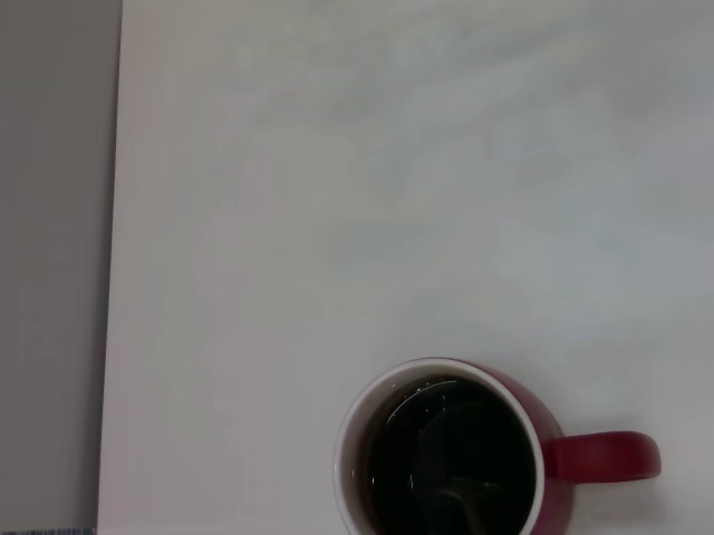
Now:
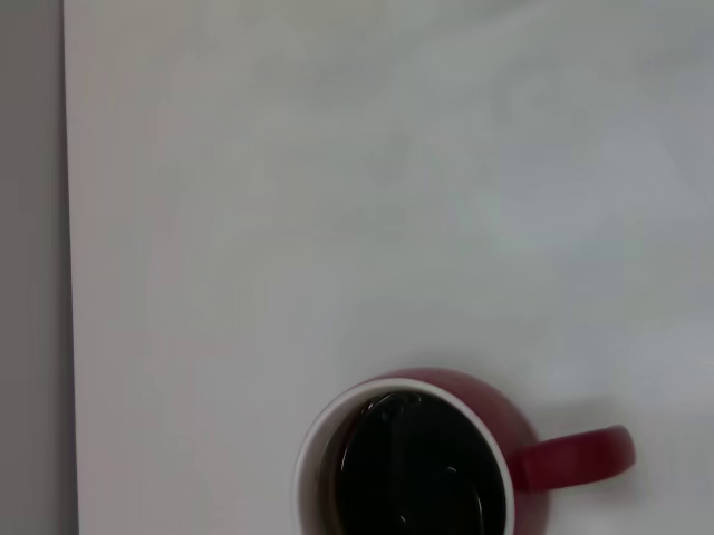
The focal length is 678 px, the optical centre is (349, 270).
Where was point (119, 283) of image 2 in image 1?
[170, 294]
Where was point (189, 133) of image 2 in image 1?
[242, 162]
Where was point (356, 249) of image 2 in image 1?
[390, 267]
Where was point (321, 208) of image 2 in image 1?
[360, 230]
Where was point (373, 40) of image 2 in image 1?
[413, 85]
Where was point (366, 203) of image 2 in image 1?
[401, 226]
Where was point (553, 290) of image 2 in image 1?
[573, 307]
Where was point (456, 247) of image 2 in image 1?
[483, 267]
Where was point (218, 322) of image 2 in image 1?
[258, 331]
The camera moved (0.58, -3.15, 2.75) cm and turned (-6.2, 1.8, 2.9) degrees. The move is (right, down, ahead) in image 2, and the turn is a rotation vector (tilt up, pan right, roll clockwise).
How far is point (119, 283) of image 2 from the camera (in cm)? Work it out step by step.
Match in image 1: (170, 294)
Lens distortion: small
Without the rotation = (170, 294) rotated by (6.2, -1.8, -2.9) degrees = (146, 230)
Shift in y = 230 - 283 = -53 px
Pixels from centre = 230 - 270 = -40 px
Depth = (focal length * move down - pixels from centre * move ahead) / shift = (678 * (-3.15) - (-40) * 2.75) / (-53) = (-2135.7 - (-110)) / (-53) = -2025.7 / (-53) = 38.2 cm
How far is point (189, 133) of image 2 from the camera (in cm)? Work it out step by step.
Match in image 1: (242, 162)
Lens distortion: small
Without the rotation = (242, 162) rotated by (6.2, -1.8, -2.9) degrees = (210, 91)
Shift in y = 91 - 133 = -42 px
Pixels from centre = 91 - 270 = -179 px
Depth = (focal length * move down - pixels from centre * move ahead) / shift = (678 * (-3.15) - (-179) * 2.75) / (-42) = (-2135.7 - (-492.25)) / (-42) = -1643.45 / (-42) = 39.1 cm
